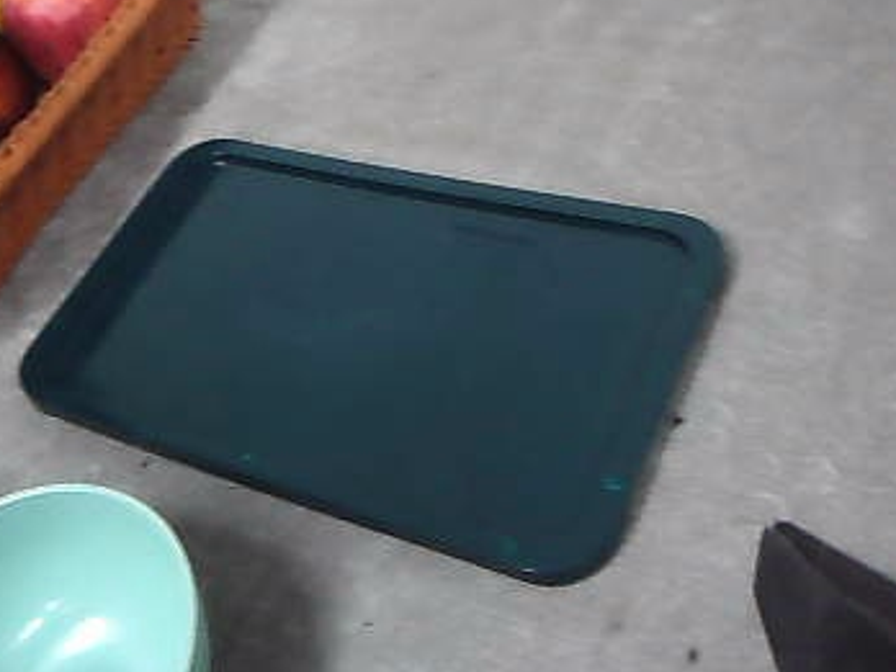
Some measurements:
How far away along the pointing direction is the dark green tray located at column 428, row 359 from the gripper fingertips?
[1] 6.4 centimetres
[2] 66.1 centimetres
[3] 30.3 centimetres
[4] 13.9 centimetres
3
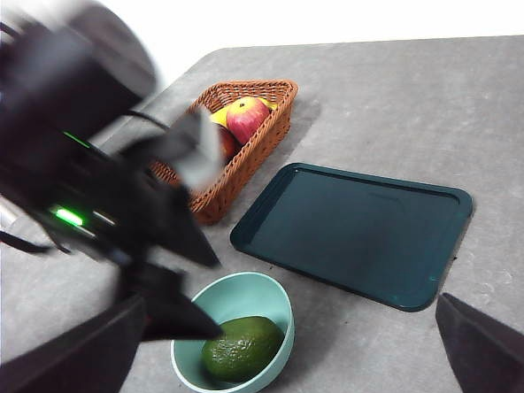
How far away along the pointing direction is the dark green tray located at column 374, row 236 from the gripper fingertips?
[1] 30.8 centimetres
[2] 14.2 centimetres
1
